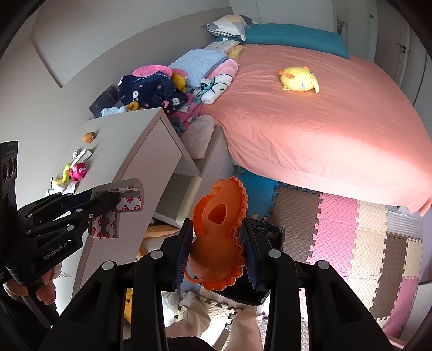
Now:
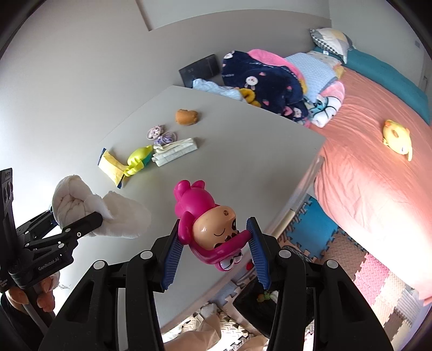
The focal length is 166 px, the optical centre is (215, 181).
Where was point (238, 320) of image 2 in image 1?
[219, 300]
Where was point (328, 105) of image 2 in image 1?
[215, 83]
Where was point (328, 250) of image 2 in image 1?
[276, 206]
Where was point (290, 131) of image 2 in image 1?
[138, 116]
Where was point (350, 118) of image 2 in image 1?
[244, 84]
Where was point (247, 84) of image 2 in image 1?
[133, 98]
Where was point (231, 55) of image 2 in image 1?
[121, 81]
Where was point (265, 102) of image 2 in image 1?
[146, 105]
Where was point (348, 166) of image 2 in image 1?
[244, 122]
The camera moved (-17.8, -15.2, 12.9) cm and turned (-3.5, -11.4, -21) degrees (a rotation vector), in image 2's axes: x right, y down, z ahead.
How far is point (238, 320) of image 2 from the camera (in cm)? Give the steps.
Match in image 1: (219, 300)
Lens distortion: too large to triangulate
Depth ≈ 64.2 cm
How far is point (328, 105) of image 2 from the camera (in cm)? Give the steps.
Match in image 1: (215, 83)
Lens distortion: too large to triangulate
Depth ≈ 56.2 cm
